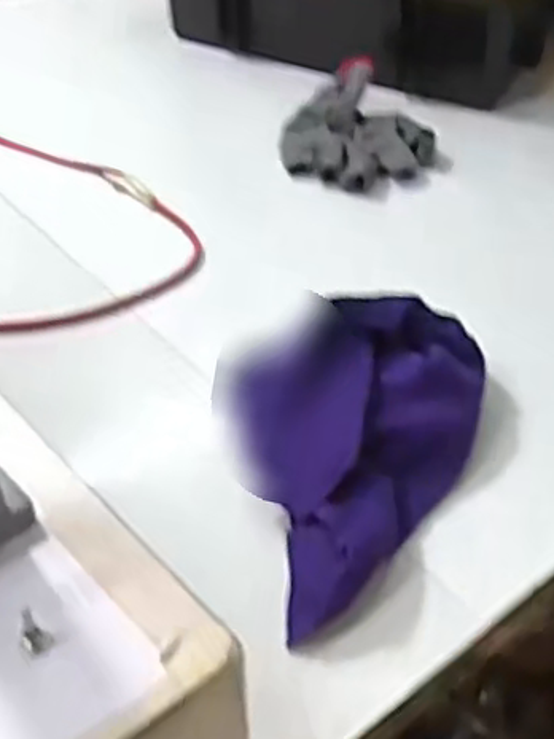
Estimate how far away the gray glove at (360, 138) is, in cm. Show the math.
Edge pixels: (341, 65), (433, 167)
True span ≈ 9.0 cm
Apparent span = √((433 − 341)² + (167 − 65)²) = 137 px
Focal length ≈ 970 px
Depth = focal length × true span / apparent span = 970 × 9.0 / 137 = 63.7 cm
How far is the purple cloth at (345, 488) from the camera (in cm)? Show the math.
Edge pixels: (327, 297), (325, 627)
True span ≈ 14.4 cm
Apparent span = √((327 − 325)² + (627 − 297)²) = 330 px
Depth = focal length × true span / apparent span = 970 × 14.4 / 330 = 42.3 cm
